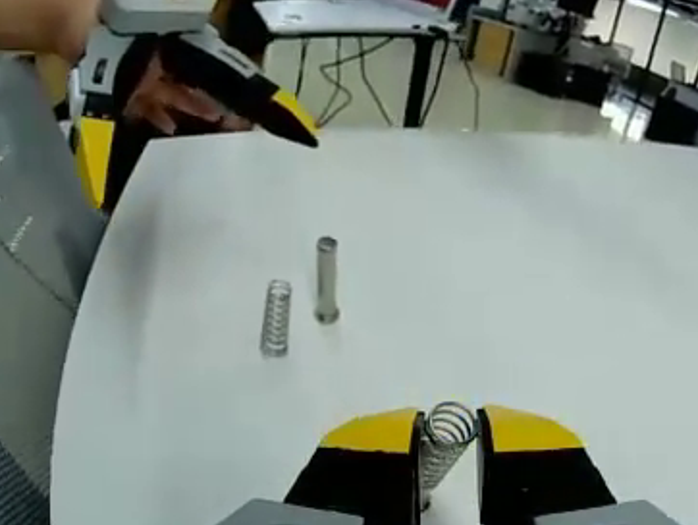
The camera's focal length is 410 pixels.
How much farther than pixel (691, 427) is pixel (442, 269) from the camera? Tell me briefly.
Around 0.132 m, I think.
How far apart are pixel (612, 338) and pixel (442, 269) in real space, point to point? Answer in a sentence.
I'd say 0.141 m.
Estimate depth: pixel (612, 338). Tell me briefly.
Somewhere near 0.247 m.
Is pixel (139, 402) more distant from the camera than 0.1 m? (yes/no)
yes
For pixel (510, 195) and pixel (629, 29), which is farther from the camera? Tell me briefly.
Farther: pixel (629, 29)
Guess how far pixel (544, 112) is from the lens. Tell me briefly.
3.504 m.
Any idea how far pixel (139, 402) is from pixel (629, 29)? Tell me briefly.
approx 6.014 m
